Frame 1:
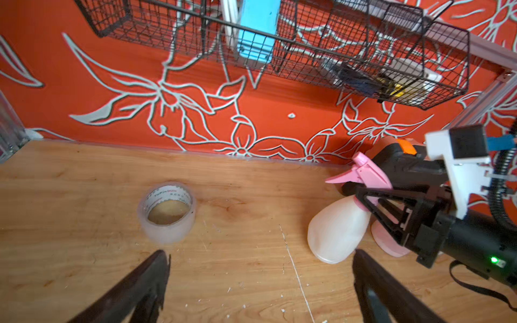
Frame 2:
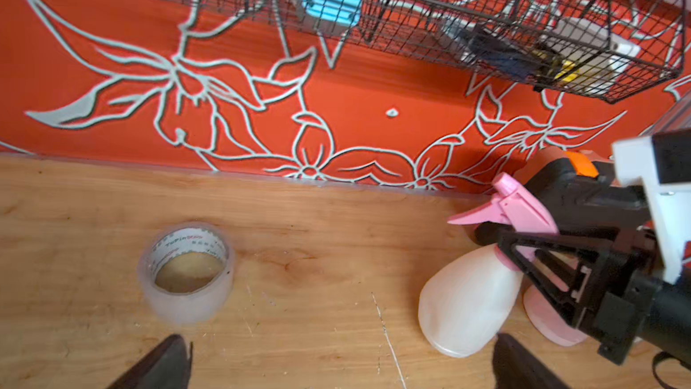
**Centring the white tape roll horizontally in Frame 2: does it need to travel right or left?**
Right

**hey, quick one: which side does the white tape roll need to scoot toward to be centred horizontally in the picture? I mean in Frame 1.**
Right

